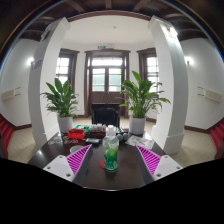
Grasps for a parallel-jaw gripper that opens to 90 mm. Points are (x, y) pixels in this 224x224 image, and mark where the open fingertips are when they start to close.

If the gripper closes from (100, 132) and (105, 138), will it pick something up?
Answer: No

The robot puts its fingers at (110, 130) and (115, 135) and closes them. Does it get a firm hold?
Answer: Yes

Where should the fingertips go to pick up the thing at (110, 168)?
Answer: [[103, 131], [118, 134]]

